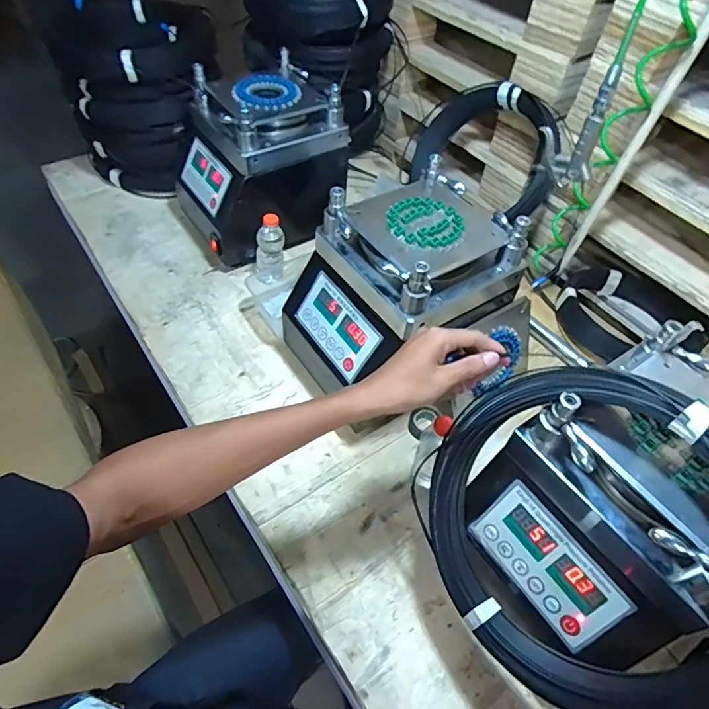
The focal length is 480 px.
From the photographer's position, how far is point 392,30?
1.14m

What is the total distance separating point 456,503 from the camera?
1.740 feet

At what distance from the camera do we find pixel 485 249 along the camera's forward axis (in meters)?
0.63

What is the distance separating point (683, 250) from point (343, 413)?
873 millimetres

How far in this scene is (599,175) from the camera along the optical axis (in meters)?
0.91

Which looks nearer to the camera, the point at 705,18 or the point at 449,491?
the point at 449,491

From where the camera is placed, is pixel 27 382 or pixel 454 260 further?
pixel 27 382

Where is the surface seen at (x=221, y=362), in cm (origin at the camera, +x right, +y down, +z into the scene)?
(-22.4, 1.3, 81.3)

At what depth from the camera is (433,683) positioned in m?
0.55

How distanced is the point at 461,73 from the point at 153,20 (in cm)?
72.2

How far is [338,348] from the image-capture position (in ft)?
2.25

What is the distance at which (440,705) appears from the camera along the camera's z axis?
54.1cm

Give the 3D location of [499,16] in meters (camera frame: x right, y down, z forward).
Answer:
(0.308, -0.718, 1.027)

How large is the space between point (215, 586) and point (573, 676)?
100.4 centimetres

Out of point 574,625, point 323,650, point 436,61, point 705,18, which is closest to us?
point 574,625

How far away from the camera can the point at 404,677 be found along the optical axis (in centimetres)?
55.5

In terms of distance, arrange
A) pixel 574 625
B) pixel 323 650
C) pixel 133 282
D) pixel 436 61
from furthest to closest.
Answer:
1. pixel 436 61
2. pixel 133 282
3. pixel 323 650
4. pixel 574 625

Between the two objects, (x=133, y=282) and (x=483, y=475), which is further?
(x=133, y=282)

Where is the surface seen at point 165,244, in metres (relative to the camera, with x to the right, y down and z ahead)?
(-0.384, -0.224, 0.985)

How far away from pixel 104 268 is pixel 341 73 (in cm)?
64.4

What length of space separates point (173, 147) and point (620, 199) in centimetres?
92.5

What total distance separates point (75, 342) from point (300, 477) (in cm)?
136.5

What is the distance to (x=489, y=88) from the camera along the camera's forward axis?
100.5 cm
